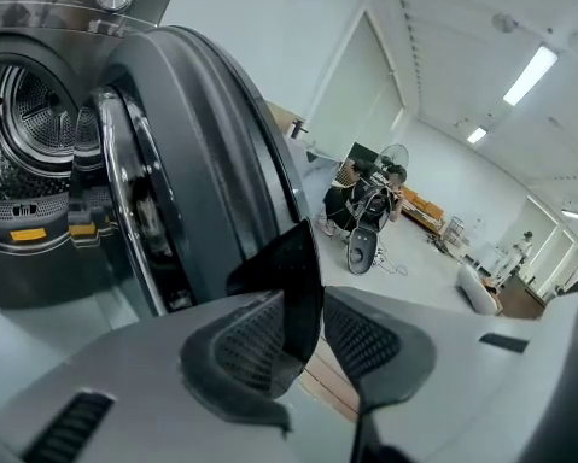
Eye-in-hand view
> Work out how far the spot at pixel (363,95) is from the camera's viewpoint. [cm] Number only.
202.2
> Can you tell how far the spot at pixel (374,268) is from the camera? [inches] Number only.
72.0
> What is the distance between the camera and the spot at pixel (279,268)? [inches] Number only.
4.2
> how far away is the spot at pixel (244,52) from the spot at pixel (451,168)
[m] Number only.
5.338
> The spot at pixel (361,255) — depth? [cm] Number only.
164.0
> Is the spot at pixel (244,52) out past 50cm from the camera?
Yes.
